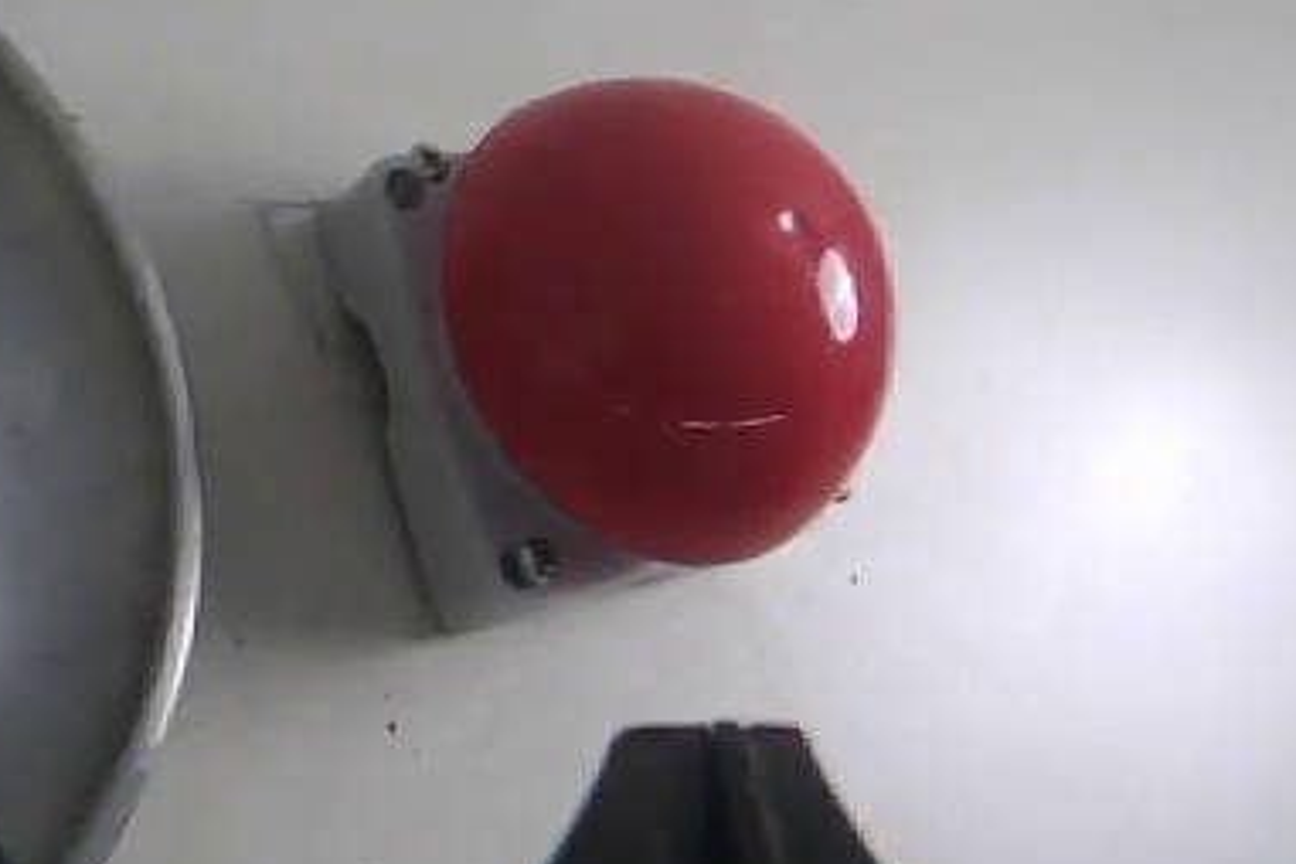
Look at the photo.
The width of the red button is 0.08 m.
